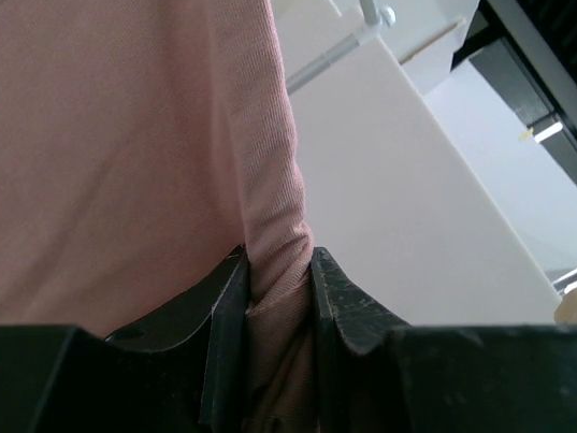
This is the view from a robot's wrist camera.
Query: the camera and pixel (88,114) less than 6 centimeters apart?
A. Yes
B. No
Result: B
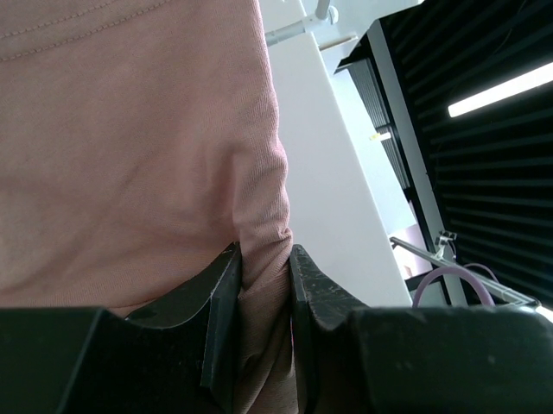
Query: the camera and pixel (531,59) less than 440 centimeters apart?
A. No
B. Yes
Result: B
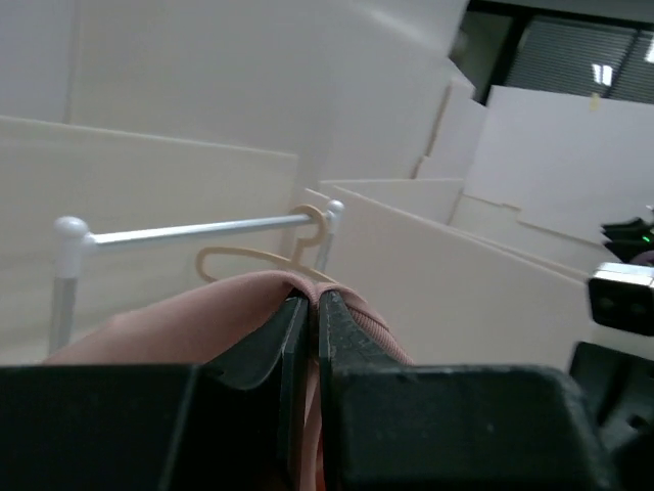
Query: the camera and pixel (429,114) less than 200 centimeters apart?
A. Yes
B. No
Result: A
